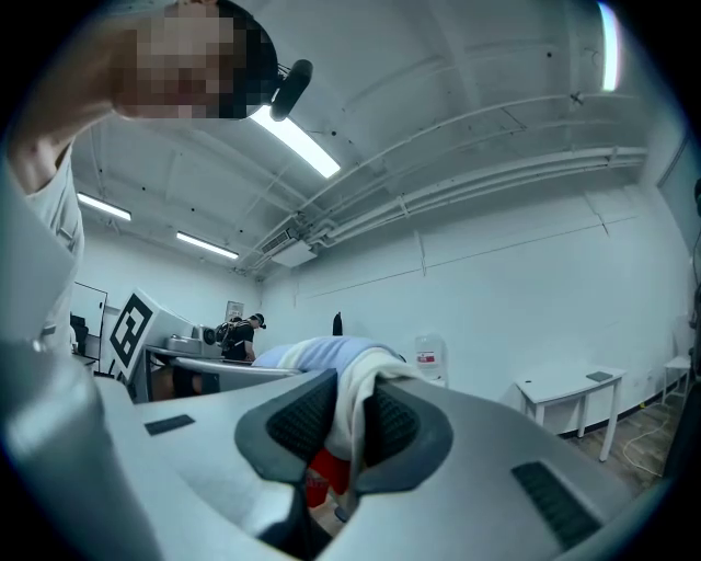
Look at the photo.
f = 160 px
Compute the depth of the surface at [389, 301] in camera coordinates. [cm] Say it as you would aloud. -> Two hundred one centimetres.
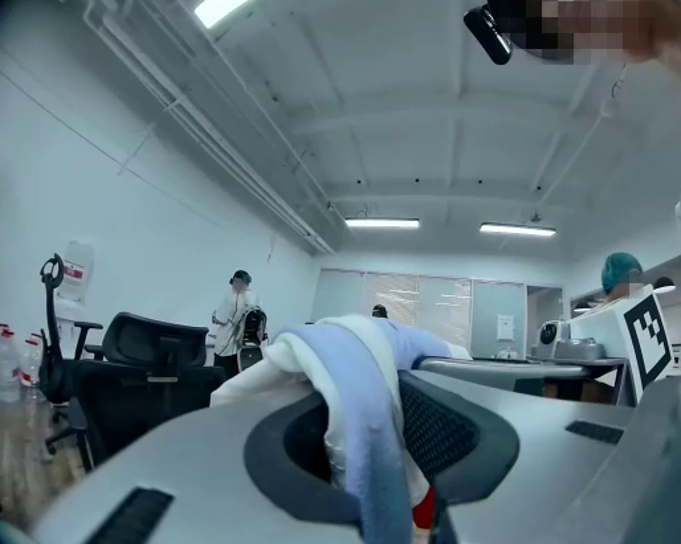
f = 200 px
Compute the depth of the surface at [392, 212] in camera coordinates. [cm] Say it as you would aloud. -> Three hundred eighty centimetres.
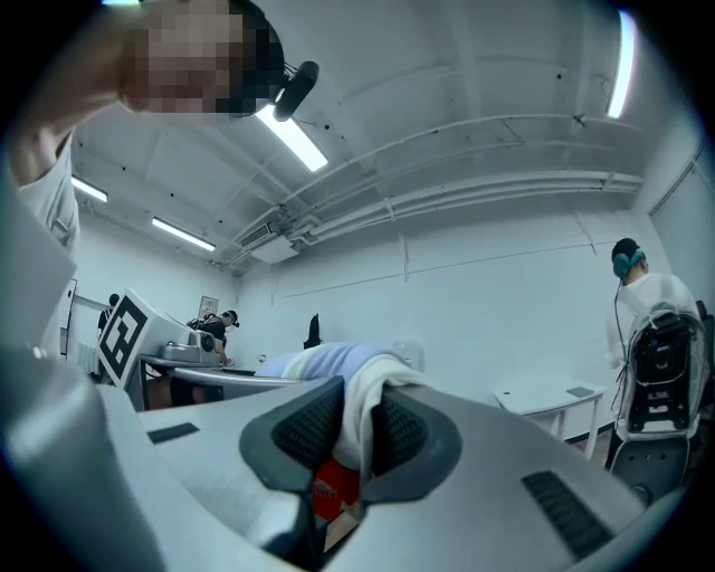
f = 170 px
Compute the depth of the surface at [485, 158] in camera coordinates. [cm] Say it as you would aloud. -> One hundred sixty-three centimetres.
